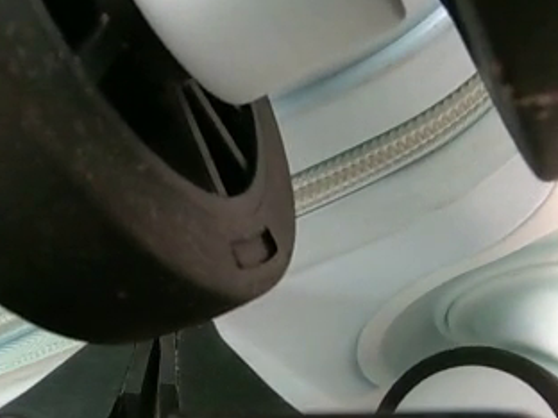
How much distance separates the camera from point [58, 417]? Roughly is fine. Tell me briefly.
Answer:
It's 3 inches away.
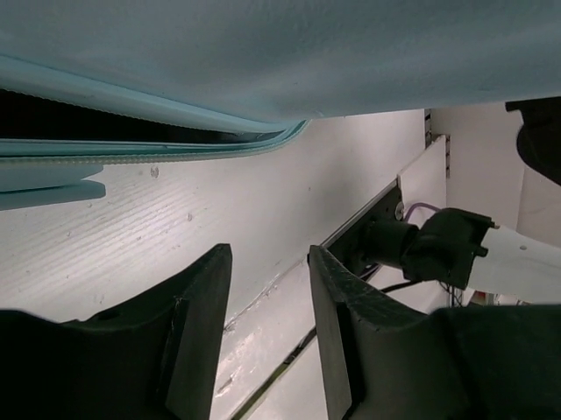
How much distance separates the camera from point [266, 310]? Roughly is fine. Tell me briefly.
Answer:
It's 14 inches away.
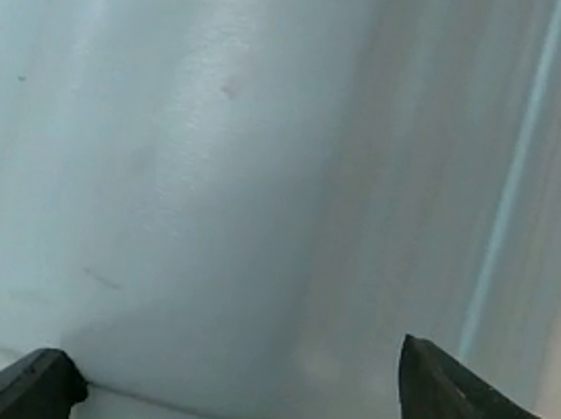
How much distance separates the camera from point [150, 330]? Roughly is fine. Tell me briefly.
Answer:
It's 5 inches away.
